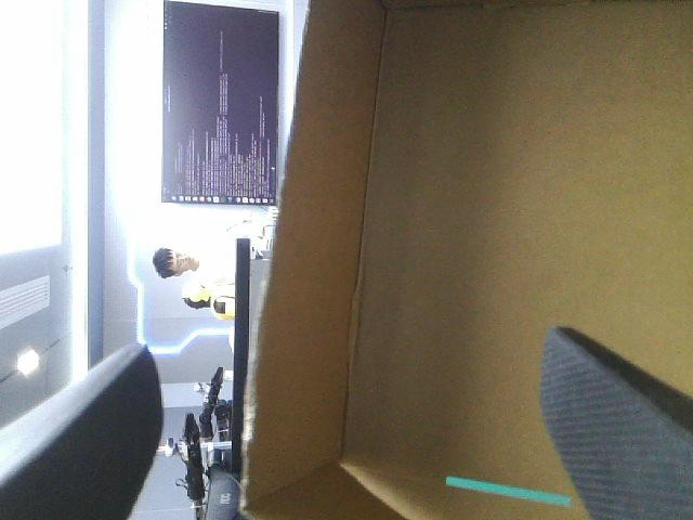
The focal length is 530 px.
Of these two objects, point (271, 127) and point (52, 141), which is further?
point (271, 127)

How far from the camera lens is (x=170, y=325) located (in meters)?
5.12

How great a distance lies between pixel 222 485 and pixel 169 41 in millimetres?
4254

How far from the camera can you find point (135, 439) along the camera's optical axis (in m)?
0.11

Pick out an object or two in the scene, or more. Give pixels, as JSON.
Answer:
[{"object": "upright wall", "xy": [314, 271]}]

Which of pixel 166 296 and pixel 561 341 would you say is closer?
pixel 561 341

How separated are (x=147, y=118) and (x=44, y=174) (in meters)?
1.13

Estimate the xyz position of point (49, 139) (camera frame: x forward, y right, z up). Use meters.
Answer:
(4.119, -2.231, 0.720)

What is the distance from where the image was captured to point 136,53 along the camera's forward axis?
4873 mm

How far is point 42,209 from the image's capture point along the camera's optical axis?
13.544 ft

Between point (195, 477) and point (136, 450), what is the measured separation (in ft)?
6.14

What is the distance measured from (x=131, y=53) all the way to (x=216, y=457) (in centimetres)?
411.9

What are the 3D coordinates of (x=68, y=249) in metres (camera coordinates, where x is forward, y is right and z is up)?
(4.527, -2.292, -0.134)

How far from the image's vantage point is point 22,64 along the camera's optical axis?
3744 millimetres

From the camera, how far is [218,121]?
4977 millimetres

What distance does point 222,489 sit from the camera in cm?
161.6

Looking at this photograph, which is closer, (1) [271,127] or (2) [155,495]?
(2) [155,495]

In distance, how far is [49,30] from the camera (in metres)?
3.99
